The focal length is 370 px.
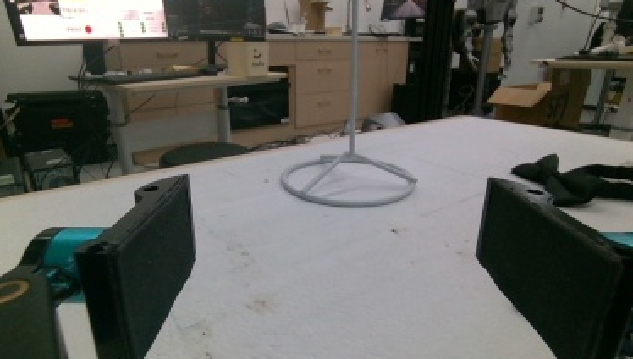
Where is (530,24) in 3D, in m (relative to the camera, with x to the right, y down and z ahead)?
(2.003, -1.455, 3.520)

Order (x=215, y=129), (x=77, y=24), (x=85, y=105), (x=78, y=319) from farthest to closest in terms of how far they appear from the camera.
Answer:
1. (x=85, y=105)
2. (x=215, y=129)
3. (x=77, y=24)
4. (x=78, y=319)

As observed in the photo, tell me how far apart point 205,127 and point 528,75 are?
317.1 centimetres

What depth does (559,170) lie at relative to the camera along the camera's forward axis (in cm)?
43.0

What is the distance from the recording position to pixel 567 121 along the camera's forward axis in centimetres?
220.6

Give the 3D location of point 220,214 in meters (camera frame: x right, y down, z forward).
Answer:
(-0.082, 0.030, 0.309)

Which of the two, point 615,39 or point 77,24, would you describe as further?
point 615,39

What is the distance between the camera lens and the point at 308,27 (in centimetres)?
299.9

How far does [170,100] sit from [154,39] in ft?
2.450

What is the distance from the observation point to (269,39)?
2.704m

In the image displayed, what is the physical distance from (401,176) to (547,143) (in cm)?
29.1

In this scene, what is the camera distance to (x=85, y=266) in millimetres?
60

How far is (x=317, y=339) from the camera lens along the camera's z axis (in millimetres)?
179

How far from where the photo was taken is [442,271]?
23.5 cm

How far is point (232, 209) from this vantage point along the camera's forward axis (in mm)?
319

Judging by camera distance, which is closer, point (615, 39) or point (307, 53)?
point (615, 39)

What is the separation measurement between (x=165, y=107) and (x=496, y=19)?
8.979 ft

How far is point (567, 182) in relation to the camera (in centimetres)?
34.6

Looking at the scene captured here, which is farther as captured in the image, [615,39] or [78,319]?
[615,39]

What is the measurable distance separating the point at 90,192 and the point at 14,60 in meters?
2.595

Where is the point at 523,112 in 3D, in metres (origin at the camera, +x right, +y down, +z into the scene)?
(1.159, -0.375, 2.105)

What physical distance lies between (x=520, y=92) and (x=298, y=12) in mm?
1794

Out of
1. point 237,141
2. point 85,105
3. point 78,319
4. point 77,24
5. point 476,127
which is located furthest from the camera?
point 237,141
